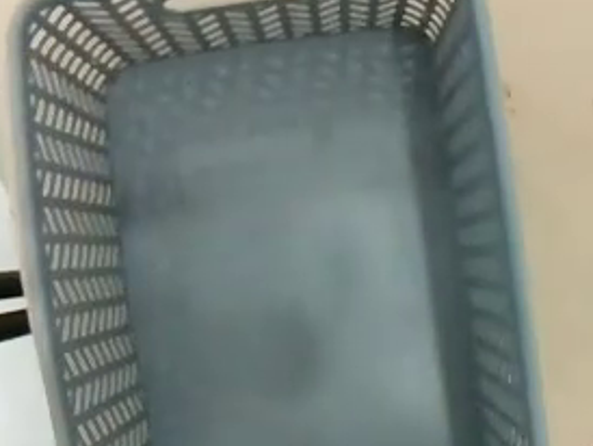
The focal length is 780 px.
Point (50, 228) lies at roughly 370 mm from the camera.
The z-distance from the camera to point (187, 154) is 470 mm.
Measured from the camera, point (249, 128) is 467 mm away.
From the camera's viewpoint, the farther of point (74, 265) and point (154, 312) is point (154, 312).
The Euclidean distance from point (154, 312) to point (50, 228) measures 116 mm.
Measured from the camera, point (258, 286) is 465 mm away.
